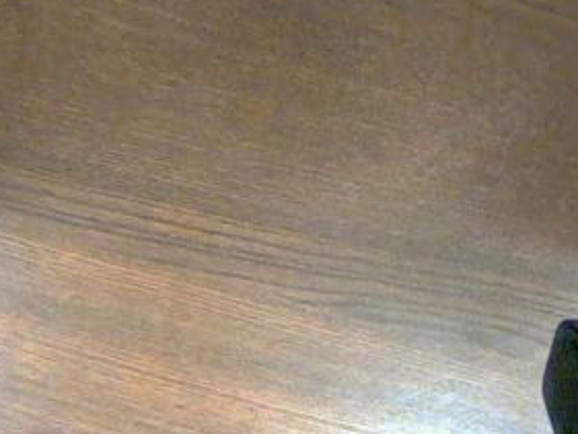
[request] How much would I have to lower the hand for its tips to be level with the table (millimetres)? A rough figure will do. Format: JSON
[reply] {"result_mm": 251}
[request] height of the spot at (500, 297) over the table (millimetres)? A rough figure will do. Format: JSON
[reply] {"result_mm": 0}
